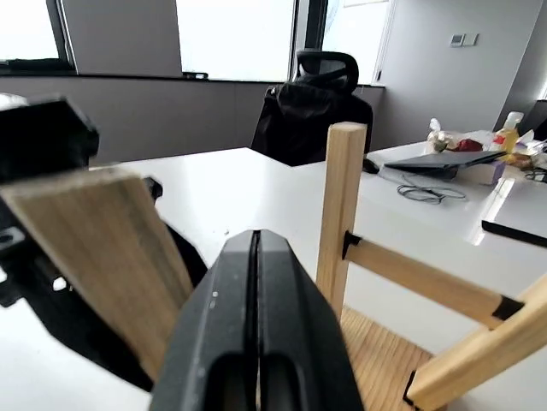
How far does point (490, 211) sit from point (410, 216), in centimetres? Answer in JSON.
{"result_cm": 21.8}

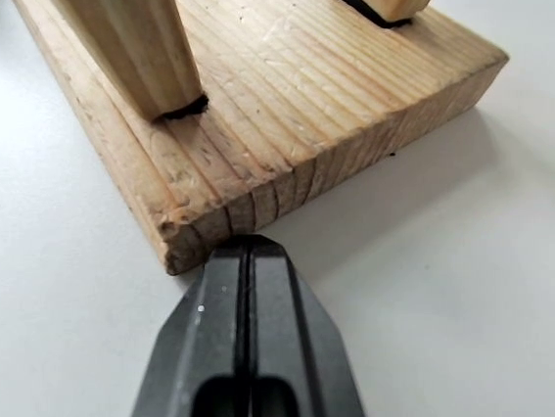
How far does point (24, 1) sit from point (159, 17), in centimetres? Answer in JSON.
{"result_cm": 11.0}

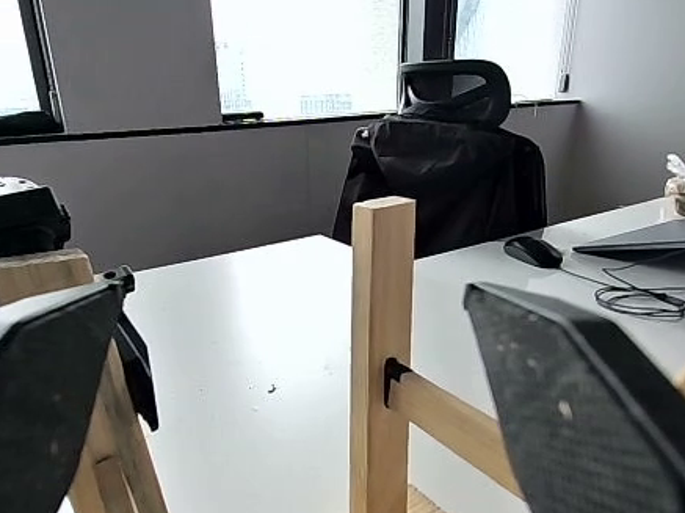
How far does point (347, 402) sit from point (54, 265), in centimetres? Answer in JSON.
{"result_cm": 35.0}

